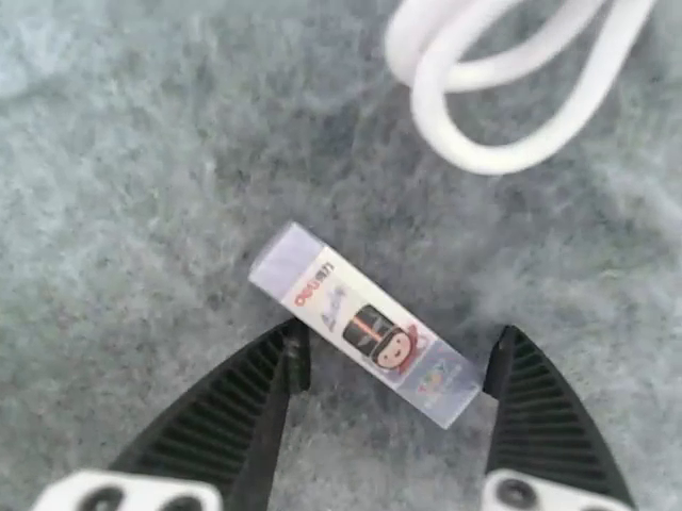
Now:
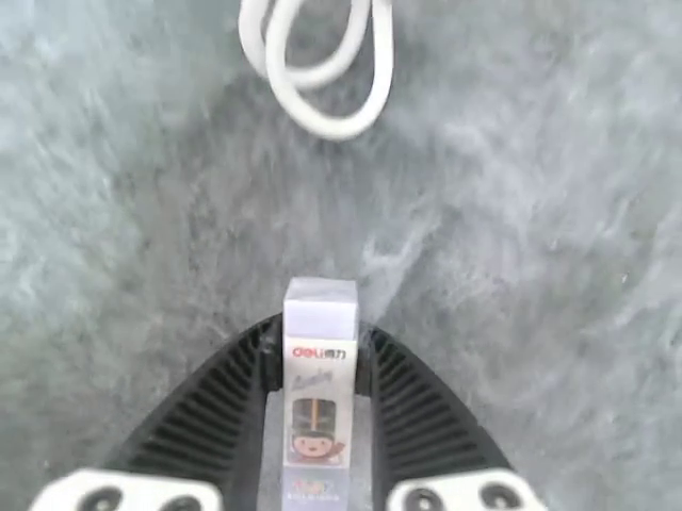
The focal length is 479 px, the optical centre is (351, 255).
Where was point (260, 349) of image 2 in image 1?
on the gripper
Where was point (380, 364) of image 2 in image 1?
on the gripper
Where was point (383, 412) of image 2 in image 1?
on the gripper
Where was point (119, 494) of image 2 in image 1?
on the gripper
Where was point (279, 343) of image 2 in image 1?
on the gripper
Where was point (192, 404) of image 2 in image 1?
on the gripper
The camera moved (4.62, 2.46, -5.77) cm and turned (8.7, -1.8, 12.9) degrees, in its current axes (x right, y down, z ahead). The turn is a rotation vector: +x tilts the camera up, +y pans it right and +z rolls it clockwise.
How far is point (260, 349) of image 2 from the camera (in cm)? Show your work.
Match in image 1: it moves with the camera, so can't triangulate
Estimated depth ≈ 11.5 cm
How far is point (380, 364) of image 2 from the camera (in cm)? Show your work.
Match in image 1: it moves with the camera, so can't triangulate
Estimated depth ≈ 11.6 cm
